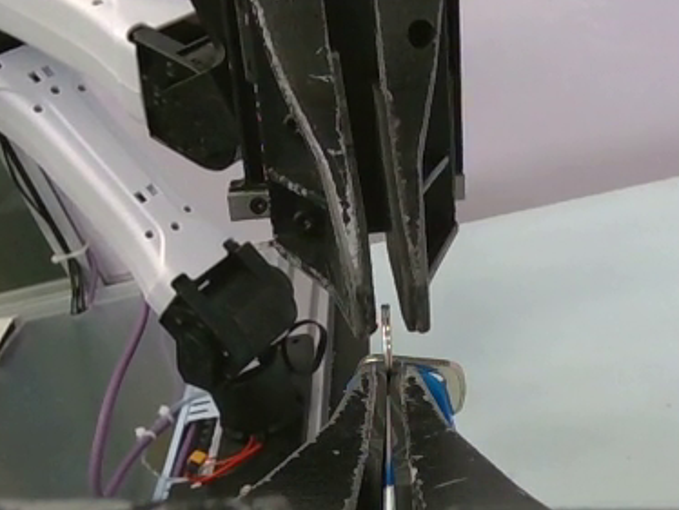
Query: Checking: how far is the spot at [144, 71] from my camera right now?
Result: 355mm
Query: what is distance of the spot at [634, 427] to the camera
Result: 466mm
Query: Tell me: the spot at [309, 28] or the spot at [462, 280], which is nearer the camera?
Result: The spot at [309, 28]
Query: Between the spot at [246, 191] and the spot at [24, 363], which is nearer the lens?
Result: The spot at [246, 191]
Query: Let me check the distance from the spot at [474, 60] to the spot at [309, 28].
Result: 577mm
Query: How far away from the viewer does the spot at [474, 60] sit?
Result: 725mm
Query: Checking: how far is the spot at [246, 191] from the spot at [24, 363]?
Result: 637mm
